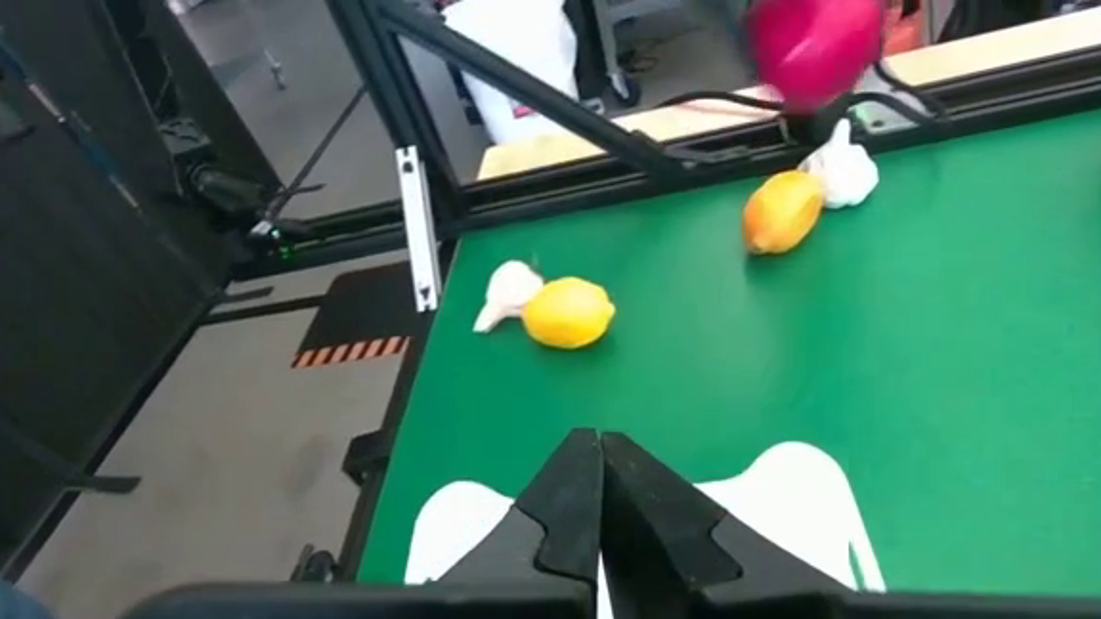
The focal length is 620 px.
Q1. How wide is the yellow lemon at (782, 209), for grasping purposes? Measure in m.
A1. 0.051 metres

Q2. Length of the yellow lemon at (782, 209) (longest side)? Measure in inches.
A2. 2.8 inches

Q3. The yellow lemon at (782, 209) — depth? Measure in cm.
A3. 46.0 centimetres

